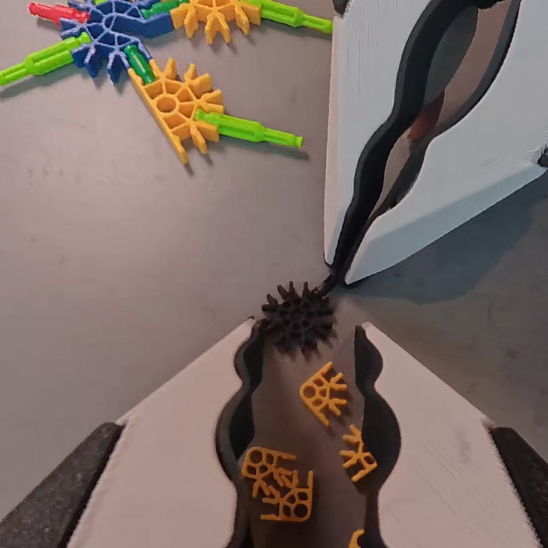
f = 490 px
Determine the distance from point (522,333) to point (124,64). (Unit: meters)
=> 0.164
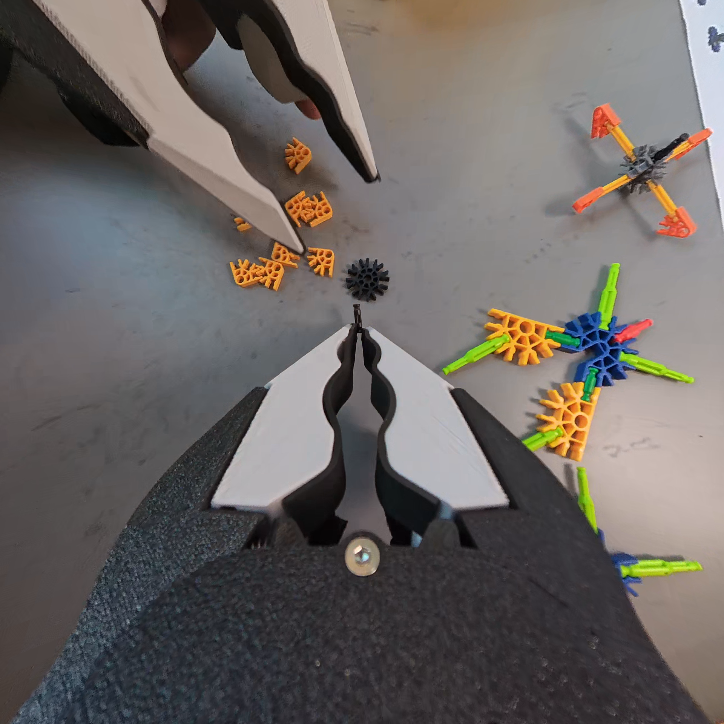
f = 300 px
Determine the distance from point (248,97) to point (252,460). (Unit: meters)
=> 0.211
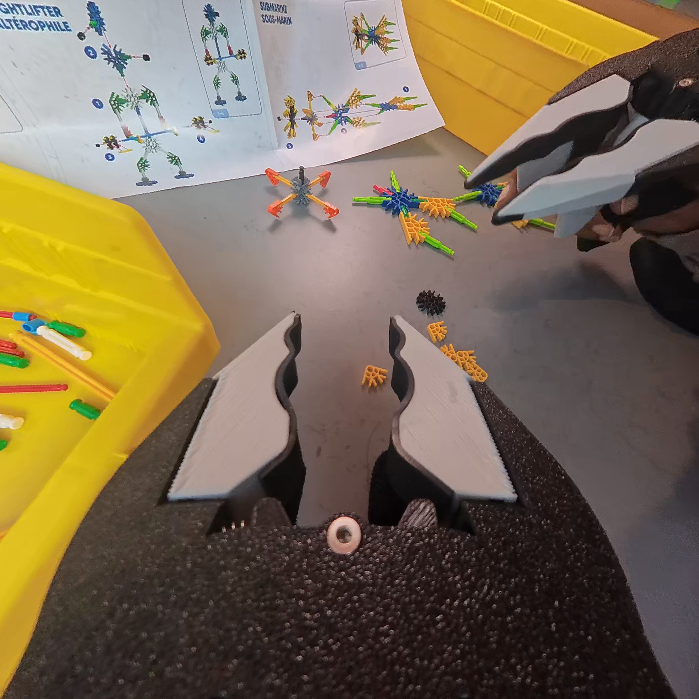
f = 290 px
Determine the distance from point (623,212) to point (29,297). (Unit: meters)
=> 0.361
